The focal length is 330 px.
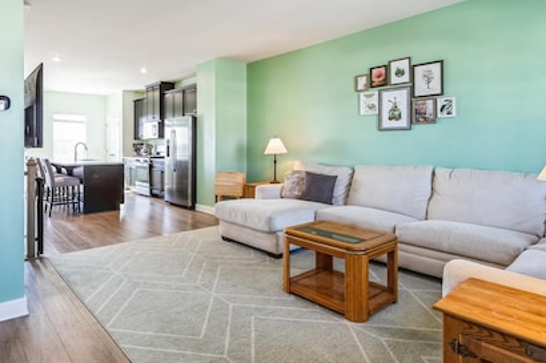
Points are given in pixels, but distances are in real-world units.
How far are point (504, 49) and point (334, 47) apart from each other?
6.06ft

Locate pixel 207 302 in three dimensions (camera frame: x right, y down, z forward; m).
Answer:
(-0.52, 0.90, 2.56)

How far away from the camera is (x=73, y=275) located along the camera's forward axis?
282 centimetres

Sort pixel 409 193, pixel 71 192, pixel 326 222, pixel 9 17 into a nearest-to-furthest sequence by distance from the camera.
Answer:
pixel 9 17
pixel 326 222
pixel 409 193
pixel 71 192

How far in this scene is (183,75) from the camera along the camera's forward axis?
650 centimetres

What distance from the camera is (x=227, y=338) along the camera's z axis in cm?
213

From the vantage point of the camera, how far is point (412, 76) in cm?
406

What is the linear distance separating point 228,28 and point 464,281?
3.52m

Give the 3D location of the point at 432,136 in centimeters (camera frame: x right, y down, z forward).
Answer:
(170, -53, 403)

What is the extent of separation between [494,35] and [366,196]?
201 cm

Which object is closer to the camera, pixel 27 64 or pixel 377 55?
pixel 377 55

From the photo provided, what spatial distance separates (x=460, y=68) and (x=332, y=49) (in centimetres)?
158

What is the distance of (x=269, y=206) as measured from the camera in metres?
3.77

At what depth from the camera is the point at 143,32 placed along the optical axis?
3.90 metres

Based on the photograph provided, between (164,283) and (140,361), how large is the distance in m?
1.00

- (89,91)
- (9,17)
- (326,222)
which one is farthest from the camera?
(89,91)

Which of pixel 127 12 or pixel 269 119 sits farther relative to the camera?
pixel 269 119

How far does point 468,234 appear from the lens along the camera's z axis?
301 cm

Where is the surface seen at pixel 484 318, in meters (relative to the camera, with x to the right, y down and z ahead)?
(0.66, 0.43, 1.27)

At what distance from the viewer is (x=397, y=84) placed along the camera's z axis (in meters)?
4.16

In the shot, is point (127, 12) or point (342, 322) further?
point (127, 12)

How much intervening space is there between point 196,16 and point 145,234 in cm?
279

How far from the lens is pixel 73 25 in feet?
11.6
